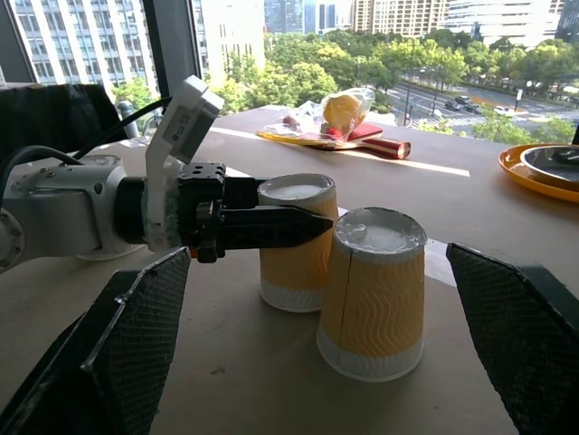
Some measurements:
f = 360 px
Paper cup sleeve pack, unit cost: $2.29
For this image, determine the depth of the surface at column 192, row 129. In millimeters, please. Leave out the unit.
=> 220
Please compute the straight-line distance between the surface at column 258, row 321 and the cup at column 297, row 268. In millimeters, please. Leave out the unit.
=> 50
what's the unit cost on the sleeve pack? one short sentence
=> The sleeve pack's unit cost is $2.29.
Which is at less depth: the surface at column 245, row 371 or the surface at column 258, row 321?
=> surface at column 245, row 371
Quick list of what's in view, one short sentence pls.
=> Two upside-down paper cups, a robot arm with a black gripper, a plastic bag, an orange plate and a window onto trees, a road and buildings.
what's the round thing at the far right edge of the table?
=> An orange plate or tray
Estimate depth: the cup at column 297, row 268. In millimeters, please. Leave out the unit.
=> 253
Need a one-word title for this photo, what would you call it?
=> Robotics
